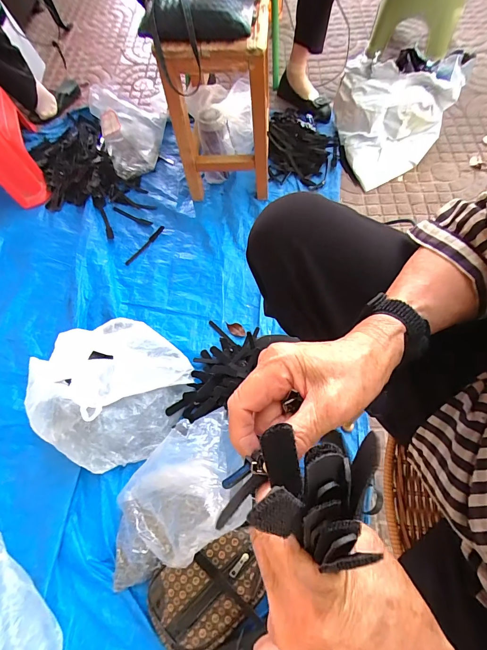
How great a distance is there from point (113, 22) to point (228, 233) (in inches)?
43.89

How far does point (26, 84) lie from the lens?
101.8 centimetres

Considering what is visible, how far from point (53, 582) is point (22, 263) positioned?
0.714m

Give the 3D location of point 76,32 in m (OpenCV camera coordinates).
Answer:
(-0.645, -1.128, 1.280)

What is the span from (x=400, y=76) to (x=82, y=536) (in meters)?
1.270

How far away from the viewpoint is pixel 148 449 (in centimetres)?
66.4

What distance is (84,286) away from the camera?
32.08 inches

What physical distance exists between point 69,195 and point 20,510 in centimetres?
79.1

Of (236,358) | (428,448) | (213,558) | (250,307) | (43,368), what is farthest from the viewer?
(250,307)

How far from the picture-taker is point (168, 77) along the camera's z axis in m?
0.642

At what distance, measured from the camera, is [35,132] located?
104.6cm

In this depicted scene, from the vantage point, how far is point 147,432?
0.658m

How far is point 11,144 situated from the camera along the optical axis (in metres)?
0.872

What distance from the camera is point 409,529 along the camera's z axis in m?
0.383

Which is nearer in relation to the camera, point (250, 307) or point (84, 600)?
point (84, 600)

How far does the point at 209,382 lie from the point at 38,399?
325mm

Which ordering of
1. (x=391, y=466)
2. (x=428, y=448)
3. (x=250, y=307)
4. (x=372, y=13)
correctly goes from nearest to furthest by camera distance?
(x=428, y=448) → (x=391, y=466) → (x=250, y=307) → (x=372, y=13)

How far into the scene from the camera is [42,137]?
105.4 cm

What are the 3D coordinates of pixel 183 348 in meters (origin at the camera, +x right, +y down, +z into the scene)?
(-0.137, 0.055, 0.764)

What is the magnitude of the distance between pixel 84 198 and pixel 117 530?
82.6 centimetres

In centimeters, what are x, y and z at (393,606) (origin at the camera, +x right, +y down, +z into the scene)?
(7.4, 13.9, 16.3)

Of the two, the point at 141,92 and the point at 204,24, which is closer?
the point at 204,24

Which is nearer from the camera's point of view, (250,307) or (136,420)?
(136,420)
